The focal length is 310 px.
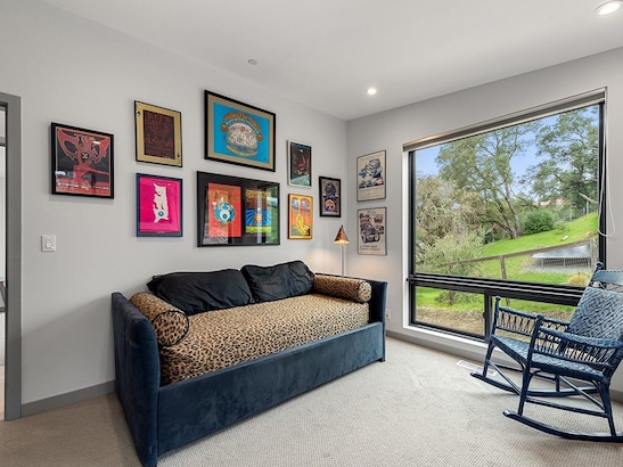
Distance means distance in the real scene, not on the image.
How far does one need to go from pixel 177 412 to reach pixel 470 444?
172 cm

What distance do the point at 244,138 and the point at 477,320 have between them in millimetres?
3128

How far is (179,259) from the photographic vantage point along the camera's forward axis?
278 centimetres

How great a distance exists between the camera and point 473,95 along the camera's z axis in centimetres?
314

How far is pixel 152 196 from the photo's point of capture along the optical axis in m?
2.59

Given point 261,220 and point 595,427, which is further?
point 261,220

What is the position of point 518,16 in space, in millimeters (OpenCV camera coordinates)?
(1449, -1518, 2121)

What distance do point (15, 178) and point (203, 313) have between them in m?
1.54

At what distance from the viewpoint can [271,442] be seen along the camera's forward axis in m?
1.85

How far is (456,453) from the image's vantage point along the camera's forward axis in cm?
175

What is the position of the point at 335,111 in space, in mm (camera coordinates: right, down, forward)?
(307, -1569, 3929)

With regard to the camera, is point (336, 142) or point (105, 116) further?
point (336, 142)

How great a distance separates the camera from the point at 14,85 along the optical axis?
2051 millimetres

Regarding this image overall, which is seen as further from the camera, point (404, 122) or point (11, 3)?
point (404, 122)

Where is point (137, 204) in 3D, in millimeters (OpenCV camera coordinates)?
(-1412, -237, 2521)

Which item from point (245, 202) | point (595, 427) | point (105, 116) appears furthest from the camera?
point (245, 202)

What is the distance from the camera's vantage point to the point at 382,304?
3061 millimetres

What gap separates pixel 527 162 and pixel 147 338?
3.47 metres

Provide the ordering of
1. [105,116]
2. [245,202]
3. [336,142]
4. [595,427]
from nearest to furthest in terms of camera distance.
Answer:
[595,427], [105,116], [245,202], [336,142]

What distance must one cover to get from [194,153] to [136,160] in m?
0.50

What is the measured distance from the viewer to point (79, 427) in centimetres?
198

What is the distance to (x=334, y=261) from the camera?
4.15 meters

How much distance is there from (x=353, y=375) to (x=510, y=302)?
1.72 metres
